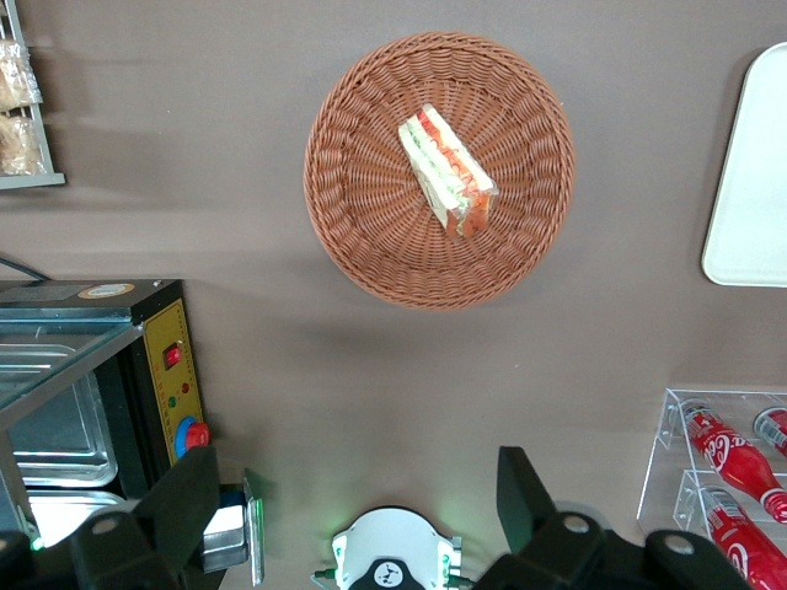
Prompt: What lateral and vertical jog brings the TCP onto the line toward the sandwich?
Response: Right: 6.1 centimetres / up: 12.6 centimetres

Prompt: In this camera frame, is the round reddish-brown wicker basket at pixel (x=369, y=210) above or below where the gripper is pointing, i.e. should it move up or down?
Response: Up

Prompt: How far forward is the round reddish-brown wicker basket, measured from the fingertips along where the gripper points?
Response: 43.0 centimetres

